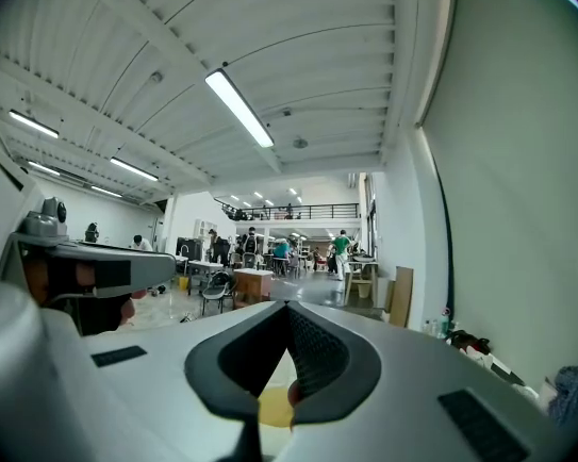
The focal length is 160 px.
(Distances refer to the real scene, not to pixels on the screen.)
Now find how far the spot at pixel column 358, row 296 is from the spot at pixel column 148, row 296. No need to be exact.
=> Estimated: 4.2 meters.
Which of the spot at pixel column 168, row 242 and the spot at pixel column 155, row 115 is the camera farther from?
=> The spot at pixel column 168, row 242 sits farther back.
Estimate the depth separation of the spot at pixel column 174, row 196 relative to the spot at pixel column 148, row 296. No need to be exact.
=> Roughly 1.6 meters farther from the camera.
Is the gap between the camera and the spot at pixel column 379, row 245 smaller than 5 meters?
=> Yes.
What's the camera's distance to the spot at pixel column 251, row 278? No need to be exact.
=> About 2.6 meters from the camera.
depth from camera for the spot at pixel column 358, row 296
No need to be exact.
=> The depth is 3.0 meters.
